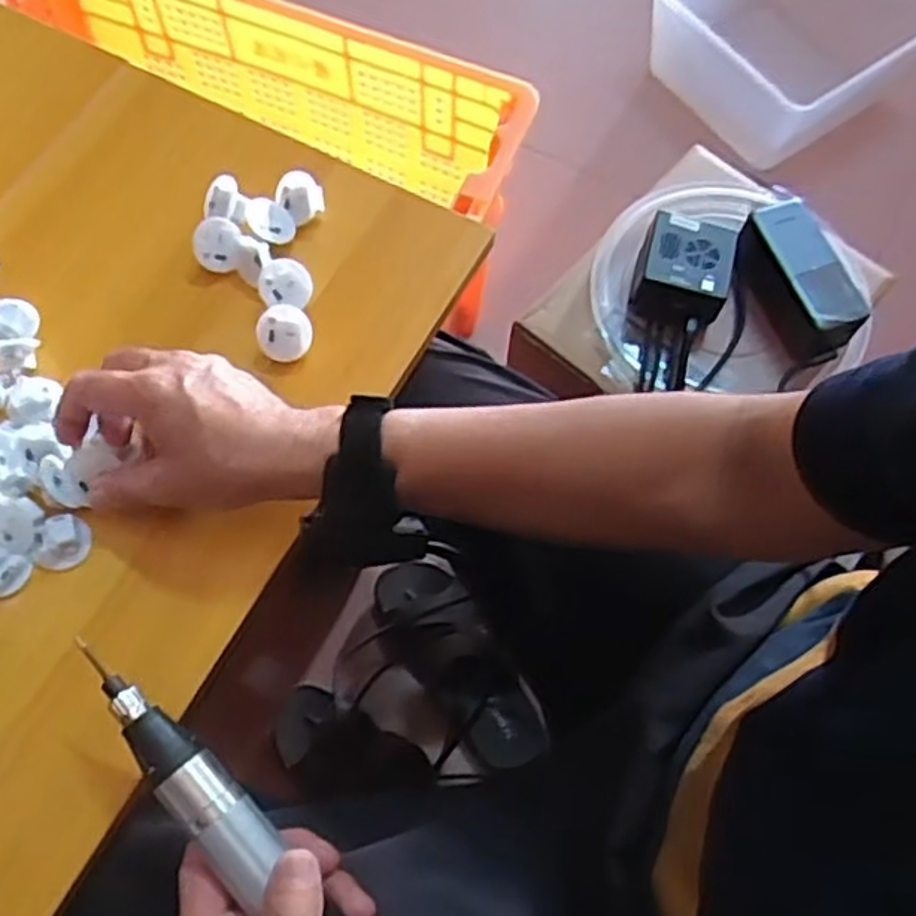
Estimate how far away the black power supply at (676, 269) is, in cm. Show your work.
Edge pixels: (697, 219), (671, 326)
Real size ≈ 9.7 cm
Size in the image = √((697 − 671)² + (326 − 219)²) = 110 px
Focal length ≈ 880 px
Depth = focal length × real size / size in the image = 880 × 9.7 / 110 = 77.6 cm
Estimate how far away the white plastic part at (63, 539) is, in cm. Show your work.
Edge pixels: (62, 513), (62, 571)
Real size ≈ 3.4 cm
Size in the image = 571 − 513 = 58 px
Depth = focal length × real size / size in the image = 880 × 3.4 / 58 = 51.6 cm
